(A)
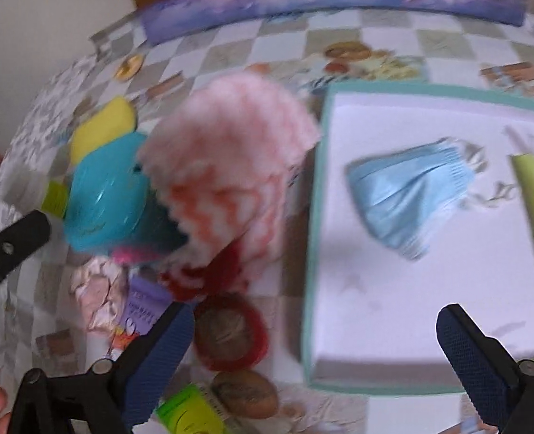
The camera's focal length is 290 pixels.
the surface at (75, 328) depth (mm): 250
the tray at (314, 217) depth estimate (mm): 186
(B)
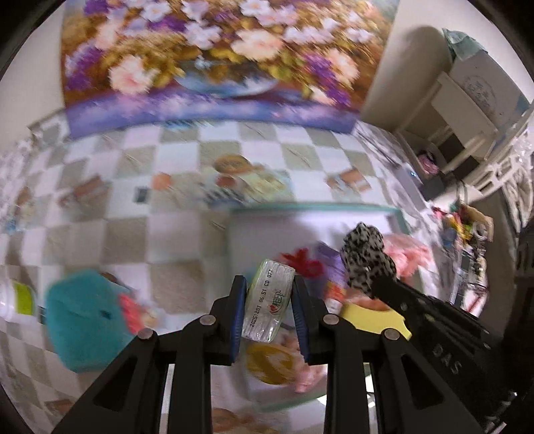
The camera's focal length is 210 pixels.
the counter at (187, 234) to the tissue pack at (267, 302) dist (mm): 160
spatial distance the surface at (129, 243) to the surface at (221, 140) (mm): 205
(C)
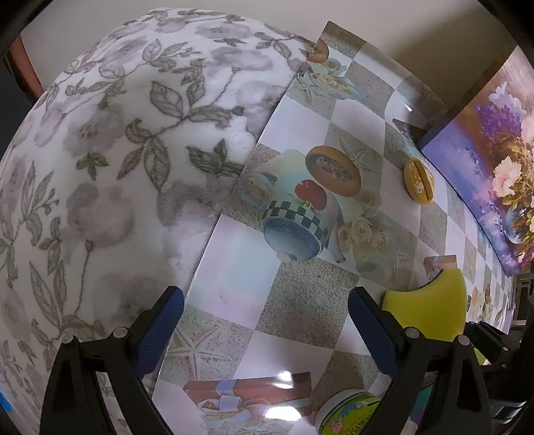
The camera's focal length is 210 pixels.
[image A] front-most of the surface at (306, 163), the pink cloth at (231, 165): pink cloth at (231, 165)
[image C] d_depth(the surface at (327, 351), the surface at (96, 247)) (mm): 22
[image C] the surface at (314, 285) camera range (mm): 140
